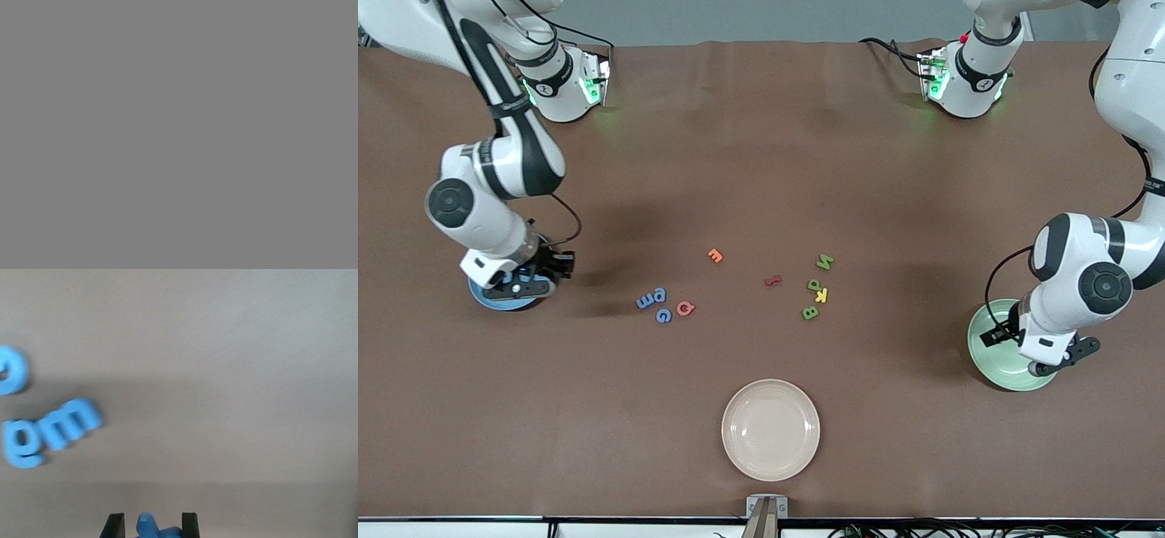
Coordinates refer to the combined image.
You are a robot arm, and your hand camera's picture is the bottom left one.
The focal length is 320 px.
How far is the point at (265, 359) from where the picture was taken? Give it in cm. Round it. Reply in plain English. From the viewpoint of this photo, the point at (265, 359) is 21 cm away.
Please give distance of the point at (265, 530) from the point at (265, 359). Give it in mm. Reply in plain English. The straight-line distance between the point at (265, 530) and the point at (265, 359) is 120 mm.
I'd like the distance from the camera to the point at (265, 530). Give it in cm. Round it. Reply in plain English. From the viewpoint of this photo, the point at (265, 530) is 22 cm away.
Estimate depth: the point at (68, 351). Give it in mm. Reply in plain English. The point at (68, 351) is at a depth of 208 mm.
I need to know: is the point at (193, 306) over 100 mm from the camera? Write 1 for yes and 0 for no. 1
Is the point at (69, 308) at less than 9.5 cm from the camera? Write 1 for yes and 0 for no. 0
